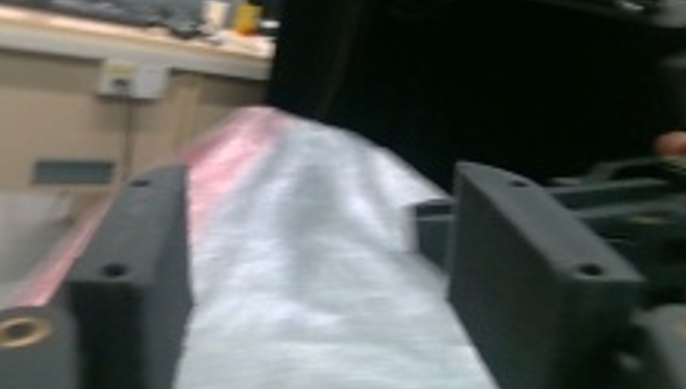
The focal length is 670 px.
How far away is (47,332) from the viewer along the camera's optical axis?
0.216 ft

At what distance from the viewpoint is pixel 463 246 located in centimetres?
11.3

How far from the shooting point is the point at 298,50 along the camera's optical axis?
154.9 cm

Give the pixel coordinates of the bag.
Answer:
(326, 350)

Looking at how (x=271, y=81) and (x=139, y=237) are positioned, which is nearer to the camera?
(x=139, y=237)

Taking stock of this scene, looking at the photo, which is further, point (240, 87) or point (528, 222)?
point (240, 87)

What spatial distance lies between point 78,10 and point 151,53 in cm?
29.6

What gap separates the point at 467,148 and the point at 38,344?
59.73 inches

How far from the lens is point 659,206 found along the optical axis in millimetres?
207

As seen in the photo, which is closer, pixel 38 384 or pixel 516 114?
pixel 38 384

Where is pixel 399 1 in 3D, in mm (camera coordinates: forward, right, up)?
(1597, 129, 458)

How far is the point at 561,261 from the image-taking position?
0.271 ft

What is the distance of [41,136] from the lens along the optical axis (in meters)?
1.489

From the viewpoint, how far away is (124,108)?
160.2cm

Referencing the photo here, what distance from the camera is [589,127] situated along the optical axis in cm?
133.6

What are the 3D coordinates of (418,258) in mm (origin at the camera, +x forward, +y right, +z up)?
(226, 24, -21)

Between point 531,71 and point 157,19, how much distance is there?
1.050 m

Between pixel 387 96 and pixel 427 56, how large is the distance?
14.0cm
